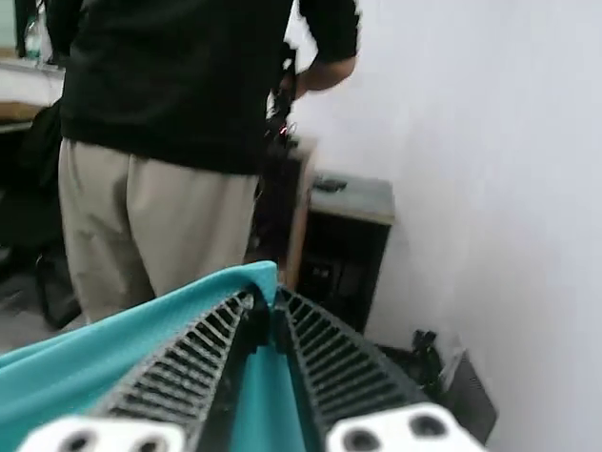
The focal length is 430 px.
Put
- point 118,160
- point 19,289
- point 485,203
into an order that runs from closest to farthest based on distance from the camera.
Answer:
point 118,160 < point 485,203 < point 19,289

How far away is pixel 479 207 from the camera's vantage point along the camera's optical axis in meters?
1.209

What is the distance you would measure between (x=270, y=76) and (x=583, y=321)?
2.152 ft

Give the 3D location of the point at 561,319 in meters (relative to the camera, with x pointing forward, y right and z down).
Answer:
(0.799, 0.474, 0.171)

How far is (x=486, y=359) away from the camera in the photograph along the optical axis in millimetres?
1052

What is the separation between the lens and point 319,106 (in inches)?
52.21

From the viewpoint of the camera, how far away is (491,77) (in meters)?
1.178

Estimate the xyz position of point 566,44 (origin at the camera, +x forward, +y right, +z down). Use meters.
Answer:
(0.911, 0.558, -0.382)

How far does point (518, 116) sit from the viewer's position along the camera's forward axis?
1056 millimetres

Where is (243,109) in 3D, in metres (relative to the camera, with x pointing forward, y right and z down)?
(0.623, -0.083, -0.169)

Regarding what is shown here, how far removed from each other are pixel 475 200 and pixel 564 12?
508mm

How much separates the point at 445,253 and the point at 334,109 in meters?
0.554

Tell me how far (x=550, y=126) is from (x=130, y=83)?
2.739ft

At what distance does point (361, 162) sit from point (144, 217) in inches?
33.28

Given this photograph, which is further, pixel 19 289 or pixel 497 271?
pixel 19 289

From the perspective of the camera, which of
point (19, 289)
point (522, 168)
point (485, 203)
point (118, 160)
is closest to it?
point (118, 160)

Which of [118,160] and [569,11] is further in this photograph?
[569,11]

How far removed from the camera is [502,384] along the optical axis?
0.965 metres

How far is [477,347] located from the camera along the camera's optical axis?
3.642 ft

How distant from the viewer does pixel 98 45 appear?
0.583m

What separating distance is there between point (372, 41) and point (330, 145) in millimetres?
321

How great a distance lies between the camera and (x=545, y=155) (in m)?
0.928

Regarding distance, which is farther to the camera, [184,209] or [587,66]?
[587,66]
